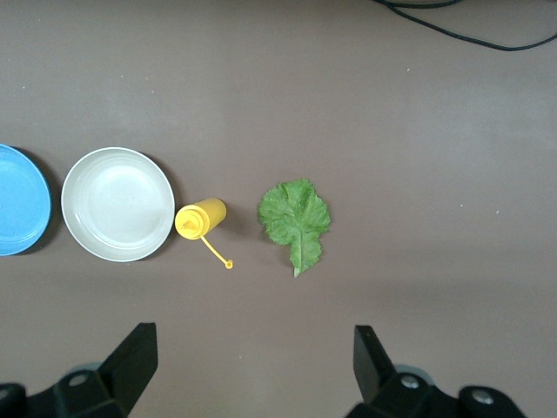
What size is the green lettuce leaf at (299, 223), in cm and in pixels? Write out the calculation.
Physical size ≈ 14.2 cm
Edge pixels: (275, 187), (320, 255)
Size in the image = √((320 − 275)² + (255 − 187)²) = 82 px
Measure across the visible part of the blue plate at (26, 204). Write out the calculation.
Physical size ≈ 16.3 cm
Edge pixels: (25, 157), (25, 249)
Size in the image = 249 − 157 = 92 px
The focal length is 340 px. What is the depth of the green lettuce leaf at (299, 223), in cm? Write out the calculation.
Depth = focal length × physical size / size in the image = 340 × 14.2 / 82 = 58.9 cm
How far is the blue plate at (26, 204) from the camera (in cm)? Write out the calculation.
Depth = focal length × physical size / size in the image = 340 × 16.3 / 92 = 60.2 cm
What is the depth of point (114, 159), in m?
0.58
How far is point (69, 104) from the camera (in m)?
0.58
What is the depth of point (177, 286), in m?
0.62
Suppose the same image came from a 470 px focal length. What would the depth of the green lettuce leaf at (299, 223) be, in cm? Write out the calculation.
Depth = focal length × physical size / size in the image = 470 × 14.2 / 82 = 81.4 cm
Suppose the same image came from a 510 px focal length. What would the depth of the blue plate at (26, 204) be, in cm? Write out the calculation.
Depth = focal length × physical size / size in the image = 510 × 16.3 / 92 = 90.4 cm
